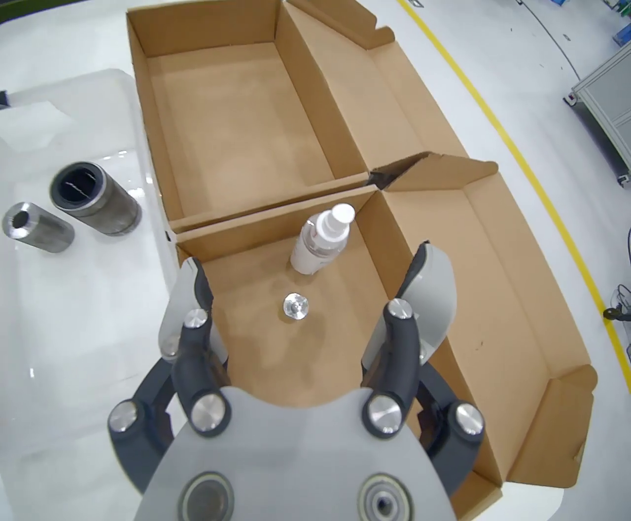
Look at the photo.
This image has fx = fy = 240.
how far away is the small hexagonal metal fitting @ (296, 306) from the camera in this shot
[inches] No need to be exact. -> 11 in
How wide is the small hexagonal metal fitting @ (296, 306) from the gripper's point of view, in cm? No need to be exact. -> 3 cm
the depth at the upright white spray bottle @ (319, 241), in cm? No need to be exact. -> 19 cm
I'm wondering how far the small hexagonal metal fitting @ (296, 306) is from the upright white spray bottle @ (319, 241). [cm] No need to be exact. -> 11 cm
